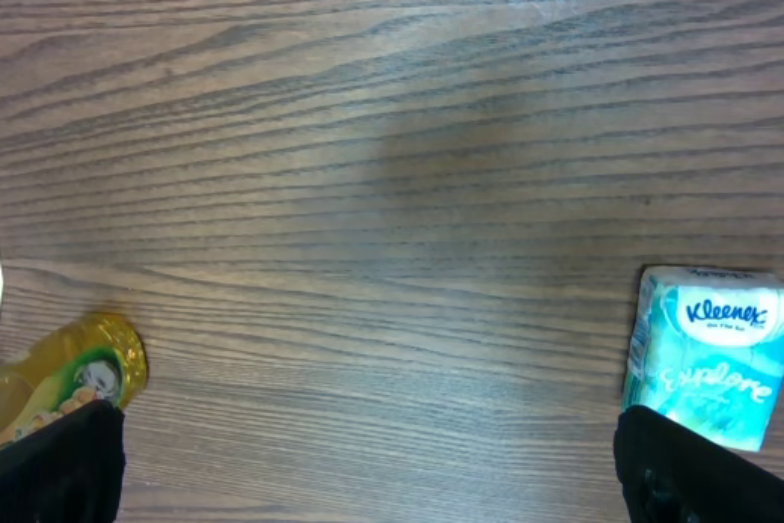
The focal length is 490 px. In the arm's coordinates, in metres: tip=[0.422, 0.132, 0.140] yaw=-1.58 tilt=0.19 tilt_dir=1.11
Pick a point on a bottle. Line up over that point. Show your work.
Bottle: at (82, 365)
Spot straight below the gripper: (436, 220)
Error right in the image ~ -0.177 m
Error up in the image ~ -0.077 m
Image right, in the arm's axes = (cos(yaw), sin(yaw)) = (cos(-1.58), sin(-1.58)) = (-0.009, -1.000)
Image up, in the arm's axes = (-sin(yaw), cos(yaw)) = (1.000, -0.009)
Move = error right * image right + error up * image up = -0.177 * (-0.009, -1.000) + (-0.077) * (1.000, -0.009) = (-0.075, 0.178) m
Goal = tip + move = (0.422, 0.132) + (-0.075, 0.178) = (0.347, 0.310) m
Length of the move = sqrt((-0.075)**2 + 0.178**2) = 0.193 m
Lined up before the move (within 0.02 m)? 0.193 >= 0.02, so no
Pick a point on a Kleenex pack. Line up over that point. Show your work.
Kleenex pack: at (715, 326)
Spot straight below the gripper: (436, 220)
Error right in the image ~ 0.111 m
Error up in the image ~ -0.026 m
Image right, in the arm's axes = (cos(yaw), sin(yaw)) = (cos(-1.58), sin(-1.58)) = (-0.009, -1.000)
Image up, in the arm's axes = (-sin(yaw), cos(yaw)) = (1.000, -0.009)
Move = error right * image right + error up * image up = 0.111 * (-0.009, -1.000) + (-0.026) * (1.000, -0.009) = (-0.027, -0.111) m
Goal = tip + move = (0.422, 0.132) + (-0.027, -0.111) = (0.395, 0.021) m
Length of the move = sqrt((-0.027)**2 + (-0.111)**2) = 0.114 m
Lined up before the move (within 0.02 m)? 0.114 >= 0.02, so no
